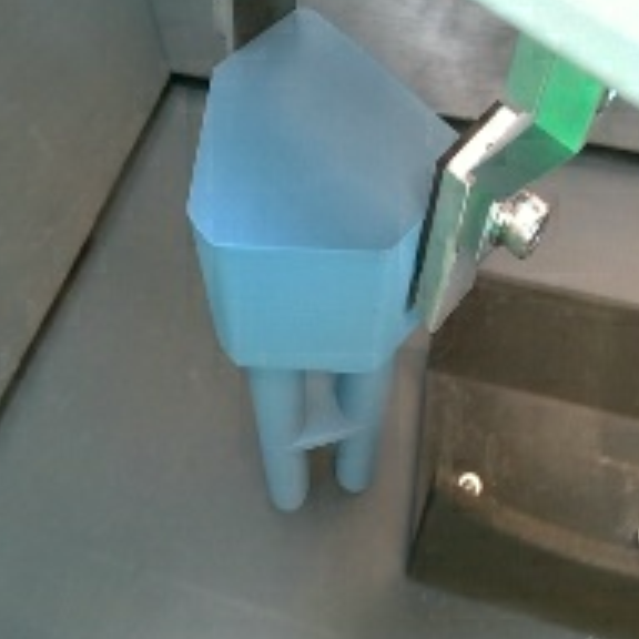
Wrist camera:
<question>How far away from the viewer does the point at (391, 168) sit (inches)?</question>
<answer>The camera is 5.9 in from the point at (391, 168).</answer>
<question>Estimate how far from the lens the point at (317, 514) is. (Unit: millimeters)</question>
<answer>Somewhere near 238 mm.</answer>
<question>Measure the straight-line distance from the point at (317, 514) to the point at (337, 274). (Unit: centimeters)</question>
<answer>Around 11.9 cm, point to point.</answer>
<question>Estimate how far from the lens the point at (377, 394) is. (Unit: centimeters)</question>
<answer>The point at (377, 394) sits about 21.4 cm away.</answer>
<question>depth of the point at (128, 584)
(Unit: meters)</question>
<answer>Its depth is about 0.225 m.</answer>
